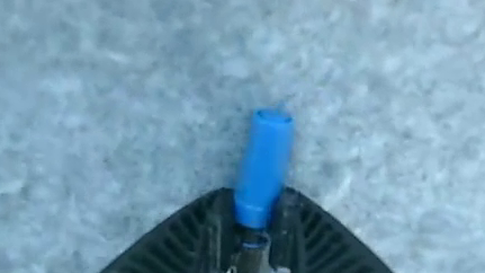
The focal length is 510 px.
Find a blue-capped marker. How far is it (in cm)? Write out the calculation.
Position in the image: (263, 157)
Edges: (248, 226), (278, 110)
Span in the image = √((278 - 248)² + (226 - 110)²) = 120 px
Real span ≈ 2.7 cm
Distance = focal length × real span / span in the image = 510 × 2.7 / 120 = 11.5 cm
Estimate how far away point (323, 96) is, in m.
0.107
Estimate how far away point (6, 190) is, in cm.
11.9
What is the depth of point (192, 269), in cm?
9.7
